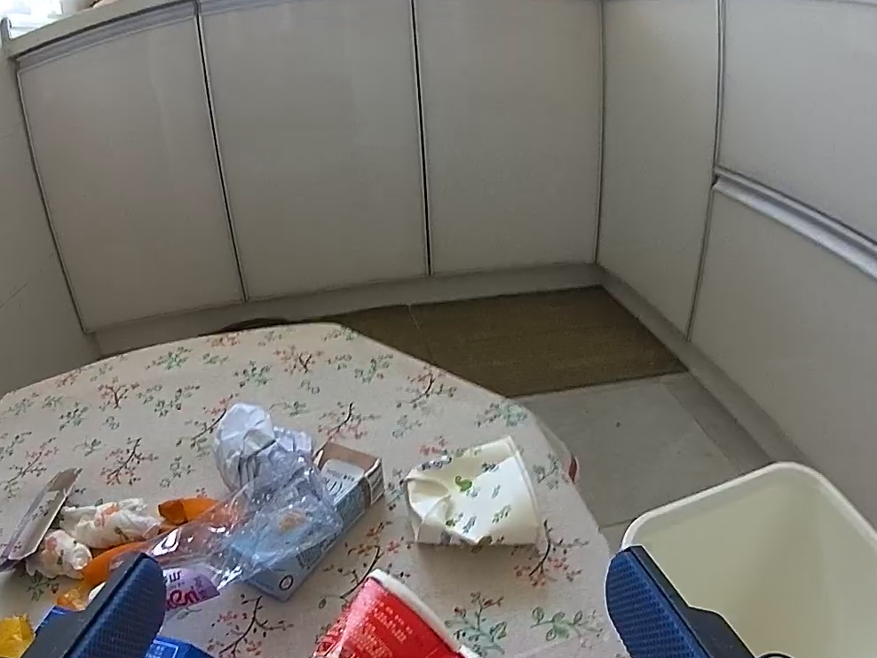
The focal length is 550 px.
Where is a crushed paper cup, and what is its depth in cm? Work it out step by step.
Position in the image: (473, 497)
Opposite edges: (410, 512), (533, 487)
Span in the image = sqrt((533 - 410)^2 + (512 - 487)^2) = 126 px
Real span: about 8.2 cm
Depth = focal length * real span / span in the image = 550 * 8.2 / 126 = 35.8 cm
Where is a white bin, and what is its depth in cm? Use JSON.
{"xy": [769, 549], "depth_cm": 40.0}
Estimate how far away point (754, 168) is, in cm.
60.6
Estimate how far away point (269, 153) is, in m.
0.969
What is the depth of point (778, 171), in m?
0.559
